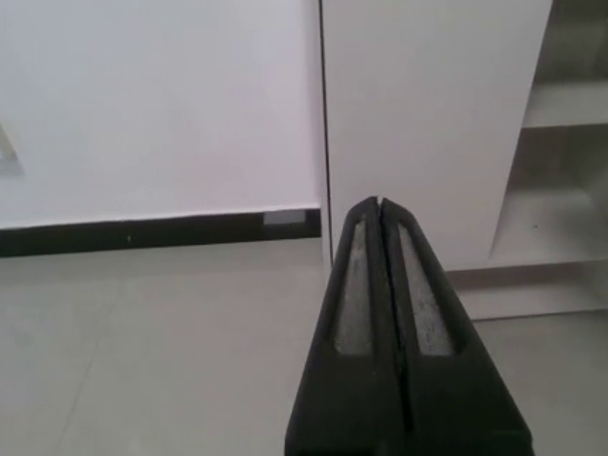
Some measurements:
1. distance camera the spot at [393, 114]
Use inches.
19.6
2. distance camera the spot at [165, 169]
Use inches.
31.8
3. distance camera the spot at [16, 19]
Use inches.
26.2
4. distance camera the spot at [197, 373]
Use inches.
27.7
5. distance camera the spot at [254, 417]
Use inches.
25.5
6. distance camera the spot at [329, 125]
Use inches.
19.7
